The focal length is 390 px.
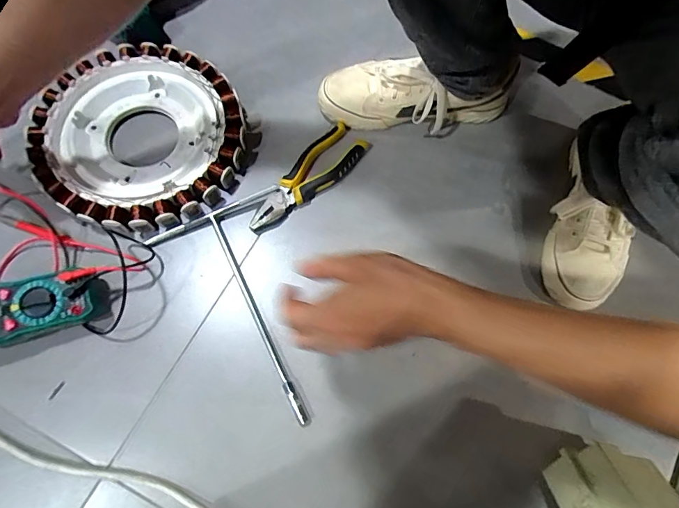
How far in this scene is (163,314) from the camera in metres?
0.46

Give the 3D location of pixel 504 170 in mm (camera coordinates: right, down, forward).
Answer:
(226, -114, 543)

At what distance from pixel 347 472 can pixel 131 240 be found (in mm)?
366

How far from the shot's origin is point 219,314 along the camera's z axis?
1.521 feet

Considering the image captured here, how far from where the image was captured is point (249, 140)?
50.7 cm

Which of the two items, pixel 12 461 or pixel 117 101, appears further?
pixel 117 101

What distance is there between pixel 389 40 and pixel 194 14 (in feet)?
0.91

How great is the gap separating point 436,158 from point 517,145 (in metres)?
0.12

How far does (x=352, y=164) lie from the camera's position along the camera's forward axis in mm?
520

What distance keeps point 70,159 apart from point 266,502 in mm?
427

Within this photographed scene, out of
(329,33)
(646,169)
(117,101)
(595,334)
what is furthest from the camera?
(329,33)

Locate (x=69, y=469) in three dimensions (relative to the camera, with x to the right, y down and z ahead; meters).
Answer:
(-0.269, 0.215, 0.389)

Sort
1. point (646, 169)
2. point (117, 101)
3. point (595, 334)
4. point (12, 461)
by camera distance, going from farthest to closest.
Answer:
point (117, 101) → point (12, 461) → point (646, 169) → point (595, 334)

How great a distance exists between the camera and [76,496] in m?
0.39

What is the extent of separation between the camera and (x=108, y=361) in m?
0.43

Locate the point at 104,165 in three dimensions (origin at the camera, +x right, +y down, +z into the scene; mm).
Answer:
(-277, -104, 469)

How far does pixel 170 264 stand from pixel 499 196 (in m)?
0.43

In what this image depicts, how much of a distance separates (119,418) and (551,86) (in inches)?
27.41

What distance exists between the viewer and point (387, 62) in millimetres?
516

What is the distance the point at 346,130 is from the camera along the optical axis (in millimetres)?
543

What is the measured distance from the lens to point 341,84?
510mm

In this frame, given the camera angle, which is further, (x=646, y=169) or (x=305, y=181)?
(x=305, y=181)

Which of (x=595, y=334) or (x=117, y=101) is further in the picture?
(x=117, y=101)
